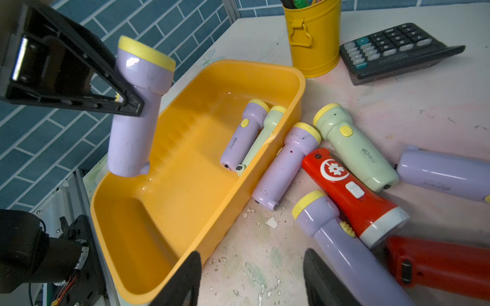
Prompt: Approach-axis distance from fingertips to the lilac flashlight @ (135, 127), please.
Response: 9.7 cm

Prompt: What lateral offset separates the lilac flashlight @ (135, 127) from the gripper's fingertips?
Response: left 10.9 cm

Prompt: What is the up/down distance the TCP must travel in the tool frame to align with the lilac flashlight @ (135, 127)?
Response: up 3.9 cm

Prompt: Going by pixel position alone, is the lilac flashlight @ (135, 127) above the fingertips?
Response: yes

